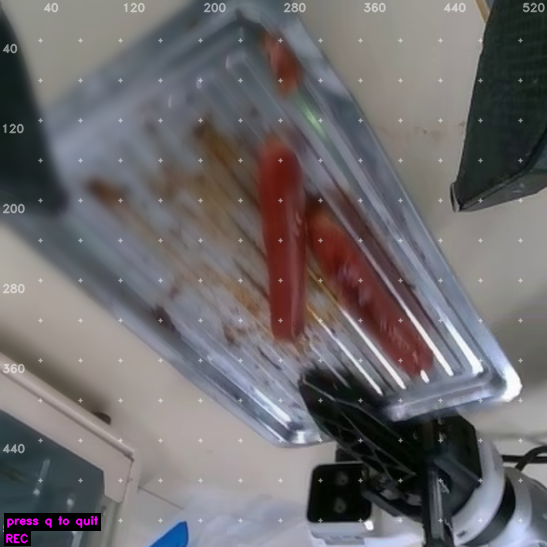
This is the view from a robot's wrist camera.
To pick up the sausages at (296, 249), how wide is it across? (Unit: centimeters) 1.7
